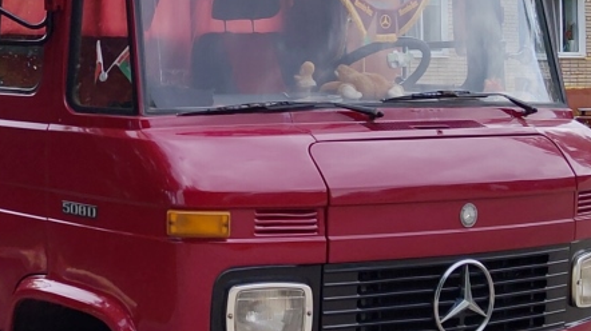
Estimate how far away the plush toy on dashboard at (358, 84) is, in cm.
462.9
